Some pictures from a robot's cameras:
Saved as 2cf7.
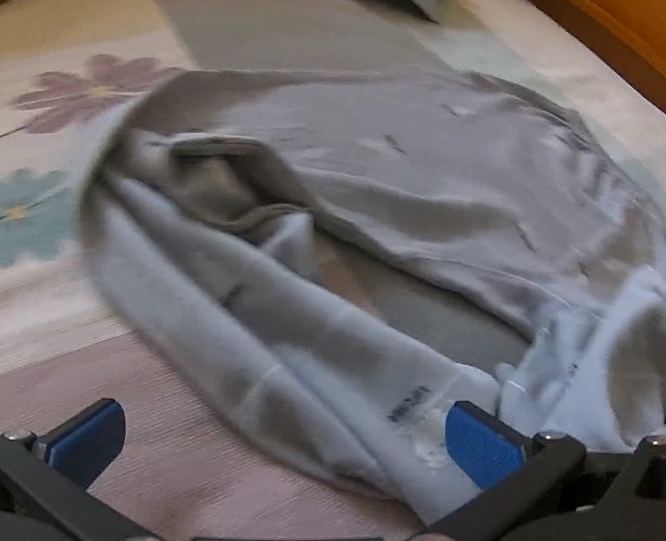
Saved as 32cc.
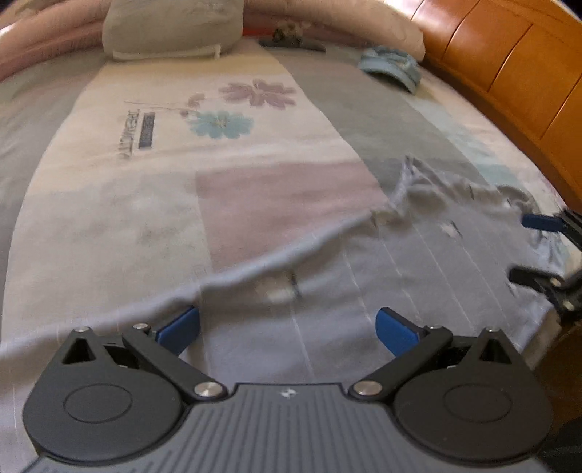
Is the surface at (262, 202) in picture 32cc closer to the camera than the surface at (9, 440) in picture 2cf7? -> No
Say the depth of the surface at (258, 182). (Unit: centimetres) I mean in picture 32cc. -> 22.5 centimetres
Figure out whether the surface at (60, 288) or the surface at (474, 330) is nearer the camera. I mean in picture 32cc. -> The surface at (60, 288)
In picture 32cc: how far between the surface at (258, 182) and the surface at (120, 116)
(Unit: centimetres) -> 20.3 centimetres
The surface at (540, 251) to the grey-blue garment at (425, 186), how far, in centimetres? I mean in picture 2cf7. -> 8.1 centimetres
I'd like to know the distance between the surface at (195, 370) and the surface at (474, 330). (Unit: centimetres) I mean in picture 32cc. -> 21.0 centimetres
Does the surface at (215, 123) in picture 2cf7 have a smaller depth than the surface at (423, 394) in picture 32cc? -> No
